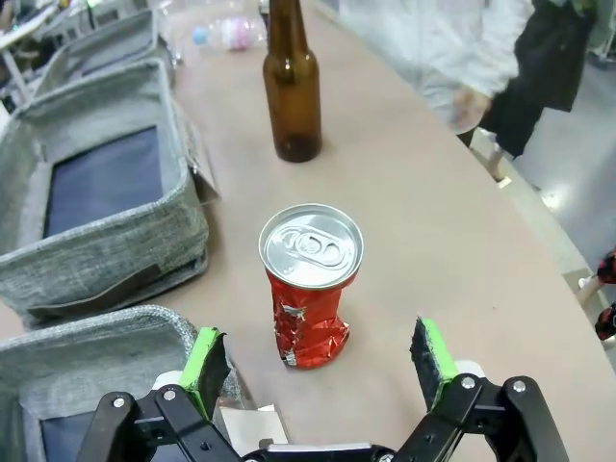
- Compute the depth of the point at 7,238 in camera coordinates. Use cm.
- The point at 7,238 sits about 27.0 centimeters away.
- please estimate depth for the point at 83,334
Use cm.
- Somewhere near 18.9 centimeters.
- So how far away from us is the point at 470,333 in this picture? Use cm.
- About 26.0 centimeters.
- Tell me the distance from the viewpoint to the point at 215,374. Use cm.
- I'd say 12.0 centimeters.
- How much distance separates the camera from the point at 108,298? Use cm.
- 25.1 centimeters.
- What's the camera's distance to the point at 464,344? Use cm.
- 25.5 centimeters.
- the depth at the point at 339,293? Use cm.
- Looks like 18.3 centimeters.
